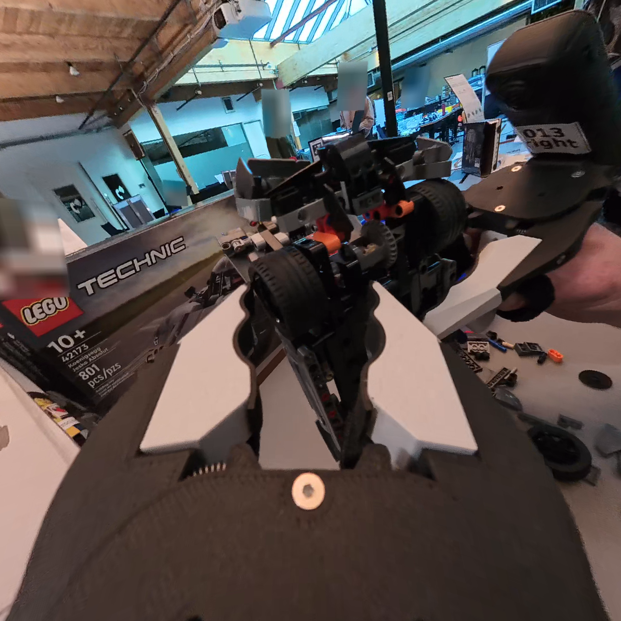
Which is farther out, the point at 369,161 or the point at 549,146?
the point at 549,146

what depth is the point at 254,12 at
3.290 m

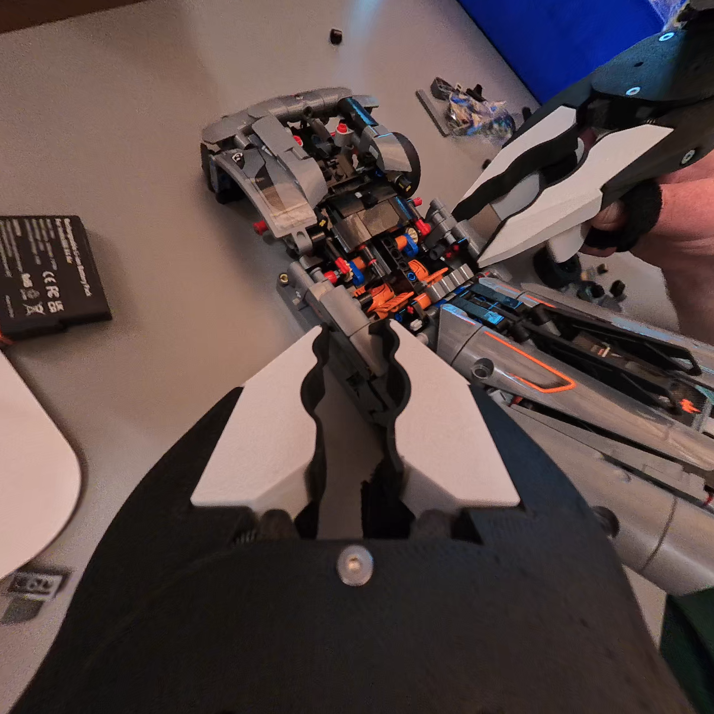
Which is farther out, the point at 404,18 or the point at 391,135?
the point at 404,18

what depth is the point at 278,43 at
0.227 m

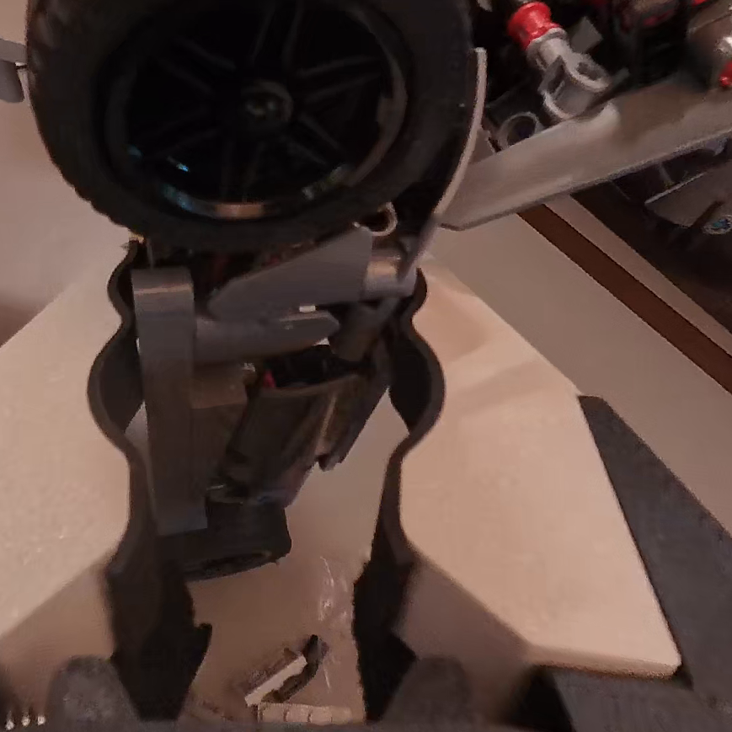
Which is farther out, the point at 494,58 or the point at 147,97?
the point at 494,58

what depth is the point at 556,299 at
0.367 m

